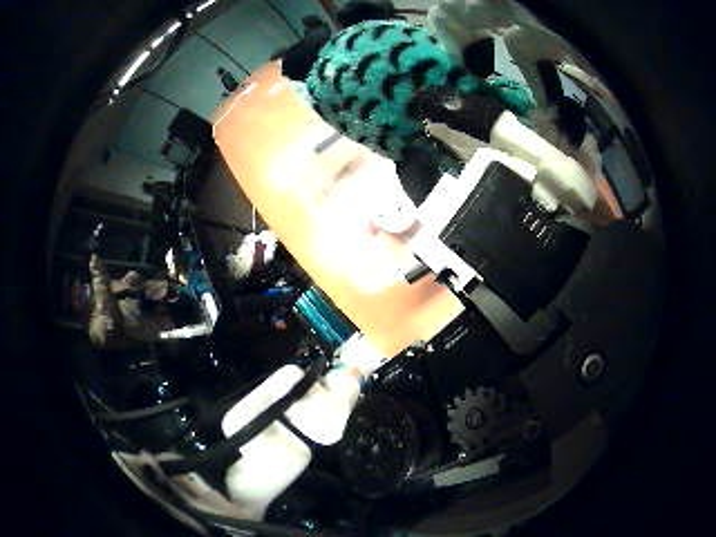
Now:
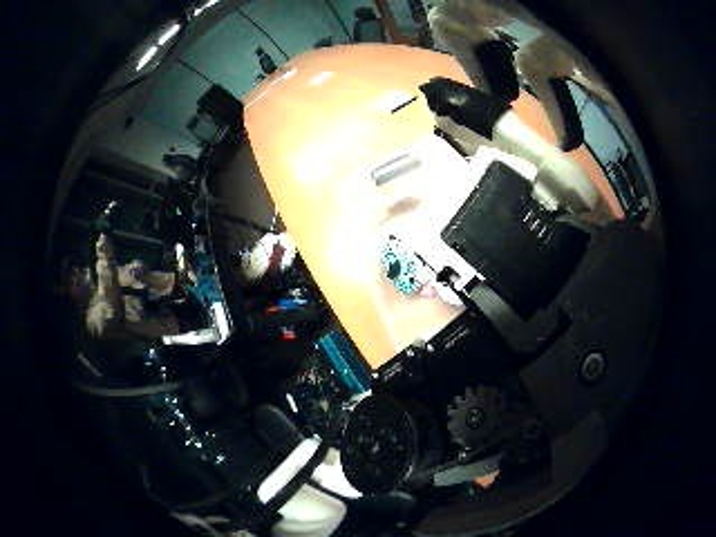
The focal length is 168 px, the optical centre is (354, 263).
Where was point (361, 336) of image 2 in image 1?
[329, 284]
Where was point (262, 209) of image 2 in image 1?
[242, 212]
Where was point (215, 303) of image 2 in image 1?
[205, 293]
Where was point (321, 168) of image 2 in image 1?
[283, 158]
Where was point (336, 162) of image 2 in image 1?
[294, 150]
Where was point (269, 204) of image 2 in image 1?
[248, 206]
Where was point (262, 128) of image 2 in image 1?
[233, 141]
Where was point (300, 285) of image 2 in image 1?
[284, 274]
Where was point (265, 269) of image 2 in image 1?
[250, 266]
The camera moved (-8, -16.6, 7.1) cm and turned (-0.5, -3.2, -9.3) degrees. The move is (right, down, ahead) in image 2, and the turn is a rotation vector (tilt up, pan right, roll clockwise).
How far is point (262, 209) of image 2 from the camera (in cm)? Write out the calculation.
Same point in image 1: (242, 212)
Lens distortion: too large to triangulate
Depth ≈ 200.2 cm
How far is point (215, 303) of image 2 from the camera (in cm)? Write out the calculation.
Same point in image 1: (205, 293)
Lens distortion: too large to triangulate
Depth ≈ 63.3 cm
